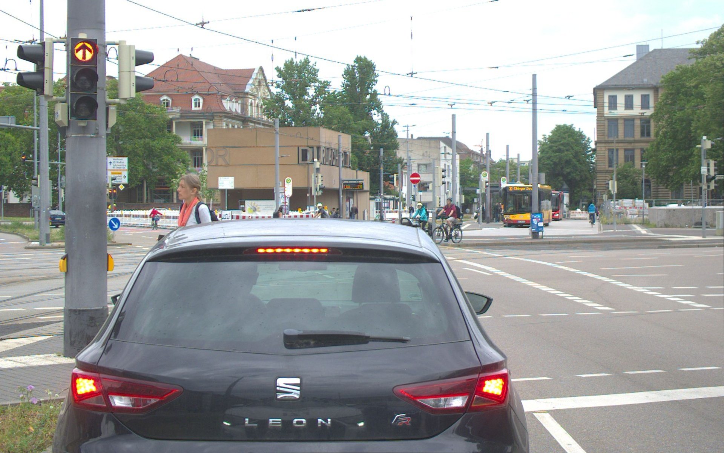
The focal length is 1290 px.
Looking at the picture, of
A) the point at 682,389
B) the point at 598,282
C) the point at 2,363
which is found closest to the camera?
the point at 682,389

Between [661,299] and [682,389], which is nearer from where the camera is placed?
[682,389]

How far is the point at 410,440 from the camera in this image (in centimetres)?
418

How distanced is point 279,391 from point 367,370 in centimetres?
32

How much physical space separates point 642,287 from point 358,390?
22347 millimetres

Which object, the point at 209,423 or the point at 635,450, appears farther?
the point at 635,450

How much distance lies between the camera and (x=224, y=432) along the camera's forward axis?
417 cm

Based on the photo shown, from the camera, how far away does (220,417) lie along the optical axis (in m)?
4.18

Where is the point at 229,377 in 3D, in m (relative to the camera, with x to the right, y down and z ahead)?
(-0.43, 0.51, 4.23)

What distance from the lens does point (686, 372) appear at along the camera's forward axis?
12.6 m

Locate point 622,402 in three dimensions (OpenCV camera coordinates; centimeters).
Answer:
(213, 145, 1046)

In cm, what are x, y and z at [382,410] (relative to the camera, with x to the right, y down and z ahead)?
(7, 60, 415)

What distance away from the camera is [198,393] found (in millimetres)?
4204

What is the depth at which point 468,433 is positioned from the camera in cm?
434

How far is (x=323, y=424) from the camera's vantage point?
421cm

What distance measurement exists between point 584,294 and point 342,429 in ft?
66.1

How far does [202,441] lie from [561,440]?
16.0 ft

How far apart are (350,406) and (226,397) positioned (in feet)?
1.41

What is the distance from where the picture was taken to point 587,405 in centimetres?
1022

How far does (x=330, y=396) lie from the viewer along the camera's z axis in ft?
13.8

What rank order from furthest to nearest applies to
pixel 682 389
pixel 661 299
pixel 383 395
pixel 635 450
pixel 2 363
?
1. pixel 661 299
2. pixel 2 363
3. pixel 682 389
4. pixel 635 450
5. pixel 383 395

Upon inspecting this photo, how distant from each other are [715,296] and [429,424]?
2039 centimetres

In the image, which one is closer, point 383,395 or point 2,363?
point 383,395
